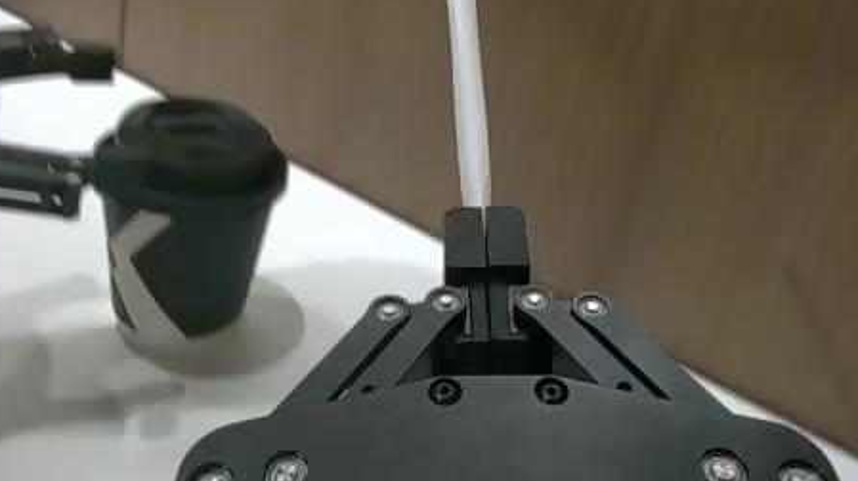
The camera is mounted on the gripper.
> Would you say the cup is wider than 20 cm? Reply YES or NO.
NO
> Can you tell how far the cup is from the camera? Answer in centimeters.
33.8
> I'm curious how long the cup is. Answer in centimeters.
12.0
